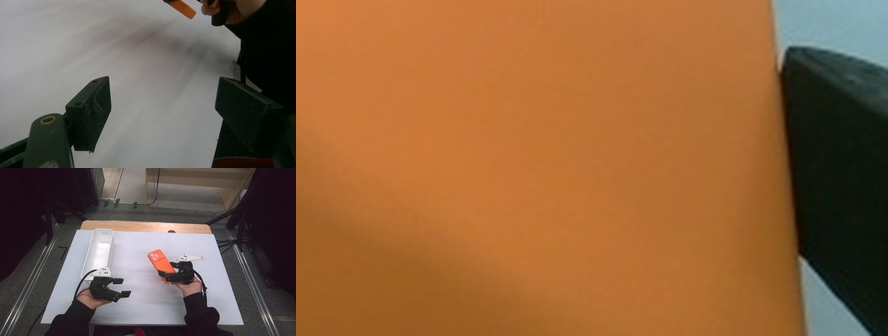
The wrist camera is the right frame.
1. Determine the distance from the orange phone case @ 480,171 to the surface at 760,277. Roughly is fine.
0.03 meters
2. Work out how far the orange phone case @ 480,171 is from the camera's viewpoint. Roughly is fine.
0.09 meters
3. What's the range from the camera to the surface at 683,28? Roughly is fine.
0.09 meters
4. what depth is the surface at 301,228 at
Roughly is fine.
0.08 meters
